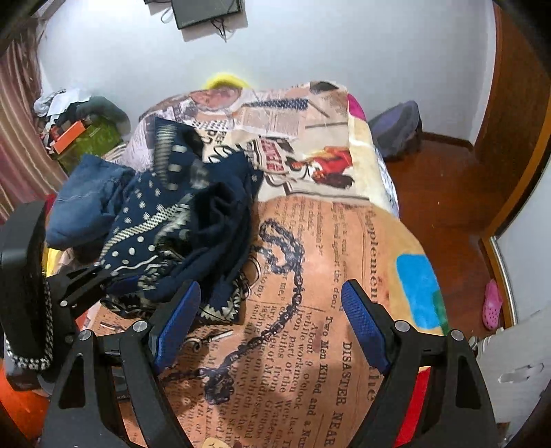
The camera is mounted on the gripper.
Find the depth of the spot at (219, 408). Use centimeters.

12 centimetres

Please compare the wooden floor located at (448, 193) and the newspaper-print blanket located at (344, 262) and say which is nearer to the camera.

The newspaper-print blanket

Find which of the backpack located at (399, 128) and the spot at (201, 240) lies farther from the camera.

The backpack located at (399, 128)

